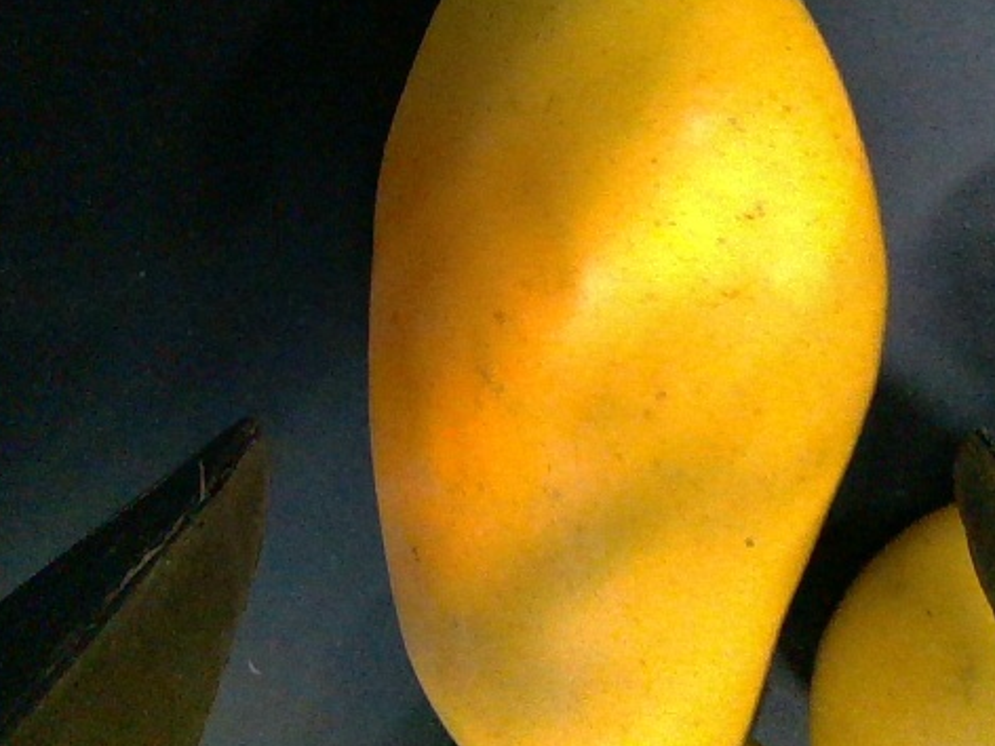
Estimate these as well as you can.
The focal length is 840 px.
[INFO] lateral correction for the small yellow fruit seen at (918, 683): 4 cm right
